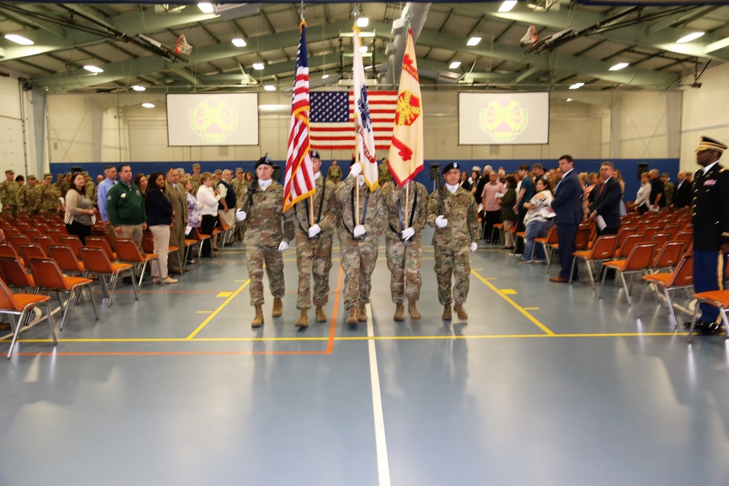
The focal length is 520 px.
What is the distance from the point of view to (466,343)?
5258mm

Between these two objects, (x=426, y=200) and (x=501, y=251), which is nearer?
(x=426, y=200)

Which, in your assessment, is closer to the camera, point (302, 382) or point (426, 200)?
point (302, 382)

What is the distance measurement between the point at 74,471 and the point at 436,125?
23.9 metres

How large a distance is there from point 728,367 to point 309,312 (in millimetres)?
4285

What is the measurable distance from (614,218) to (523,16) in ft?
30.1

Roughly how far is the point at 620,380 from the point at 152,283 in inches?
271

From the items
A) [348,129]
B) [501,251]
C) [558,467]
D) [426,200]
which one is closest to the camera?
[558,467]

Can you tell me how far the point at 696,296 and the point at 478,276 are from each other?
13.0ft

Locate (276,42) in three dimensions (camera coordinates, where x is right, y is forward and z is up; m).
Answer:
(-3.20, 19.09, 7.29)

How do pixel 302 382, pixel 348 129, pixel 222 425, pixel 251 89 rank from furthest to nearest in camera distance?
pixel 251 89, pixel 348 129, pixel 302 382, pixel 222 425

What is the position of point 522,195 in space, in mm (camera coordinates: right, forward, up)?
(3245, 10789, 974)

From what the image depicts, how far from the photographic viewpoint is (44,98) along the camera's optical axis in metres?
20.5

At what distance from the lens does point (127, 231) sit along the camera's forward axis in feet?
25.6

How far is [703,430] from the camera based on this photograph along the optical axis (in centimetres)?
339

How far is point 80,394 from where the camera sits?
13.2 ft

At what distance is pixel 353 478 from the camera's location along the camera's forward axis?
2.88 metres

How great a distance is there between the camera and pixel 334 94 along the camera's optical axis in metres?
18.1

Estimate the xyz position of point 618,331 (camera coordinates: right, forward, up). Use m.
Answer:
(2.71, 5.59, -0.95)

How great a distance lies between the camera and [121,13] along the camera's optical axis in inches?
570

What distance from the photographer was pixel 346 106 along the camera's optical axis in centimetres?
1827

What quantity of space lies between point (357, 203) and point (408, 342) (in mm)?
1527

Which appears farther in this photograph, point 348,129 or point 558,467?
point 348,129
